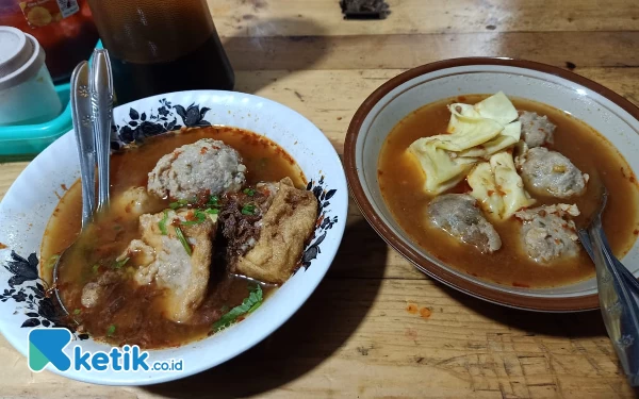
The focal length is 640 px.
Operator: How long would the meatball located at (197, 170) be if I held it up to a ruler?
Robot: 5.3cm
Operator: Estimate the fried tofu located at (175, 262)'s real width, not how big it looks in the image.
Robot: 4.0cm
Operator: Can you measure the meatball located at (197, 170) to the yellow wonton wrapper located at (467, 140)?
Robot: 16.3cm
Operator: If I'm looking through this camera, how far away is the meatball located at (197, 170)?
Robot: 36.0cm
